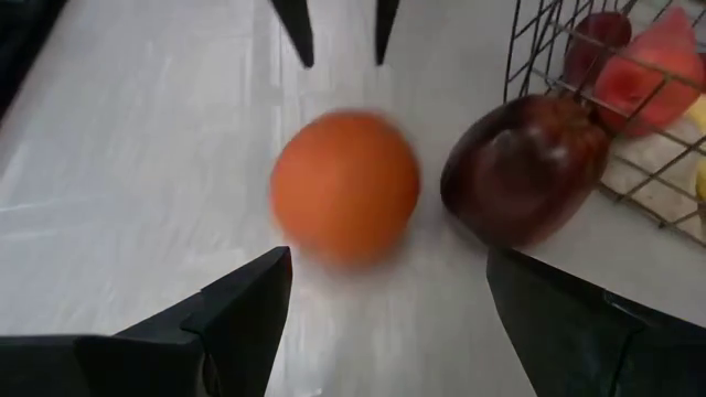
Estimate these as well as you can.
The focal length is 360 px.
Measure how far the spot at pixel (x=431, y=62) and the spot at pixel (x=413, y=135) are from each other. Report lengths in millimetres. Roughly is fine. 74 millimetres
closer one? the spot at pixel (x=360, y=283) / the spot at pixel (x=64, y=210) The spot at pixel (x=360, y=283)
Find the depth of the spot at pixel (x=201, y=240). Report lengths in millimetres. Roughly is fine. 210 millimetres
What's the depth of the spot at pixel (x=545, y=256) in this frame? Report lengths in millimetres. Roughly is fine. 197 millimetres
What's the z-distance of the spot at pixel (x=413, y=135) from the camera? Report lengths in millimetres. Roughly is fine. 242 millimetres
